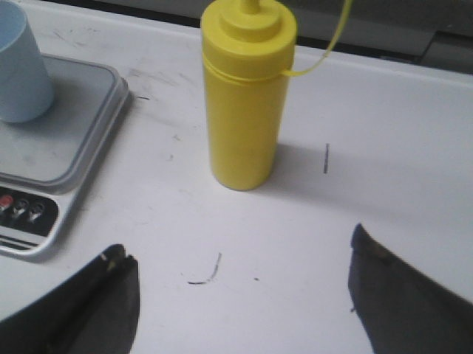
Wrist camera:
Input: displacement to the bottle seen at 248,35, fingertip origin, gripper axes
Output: right by 0.4 centimeters, up by 6.9 centimeters and forward by 12.8 centimeters
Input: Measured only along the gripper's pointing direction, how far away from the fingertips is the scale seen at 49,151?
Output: 20.9 centimeters
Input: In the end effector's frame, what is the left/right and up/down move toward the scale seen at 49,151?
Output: left by 16.7 centimeters and down by 2.9 centimeters
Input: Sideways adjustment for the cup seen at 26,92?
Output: left by 17.9 centimeters
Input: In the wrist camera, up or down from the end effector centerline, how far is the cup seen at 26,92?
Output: up by 2.2 centimeters
